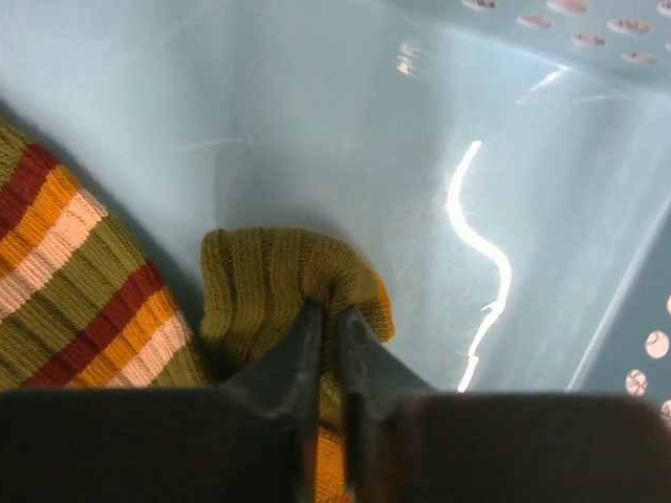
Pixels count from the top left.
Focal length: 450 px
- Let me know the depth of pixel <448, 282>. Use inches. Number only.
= 6.2
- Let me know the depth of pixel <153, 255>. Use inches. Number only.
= 5.9
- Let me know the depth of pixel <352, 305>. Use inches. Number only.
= 5.4
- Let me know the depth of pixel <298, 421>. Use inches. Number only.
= 1.8
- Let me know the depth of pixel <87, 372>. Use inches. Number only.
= 5.8
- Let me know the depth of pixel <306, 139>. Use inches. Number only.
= 5.5
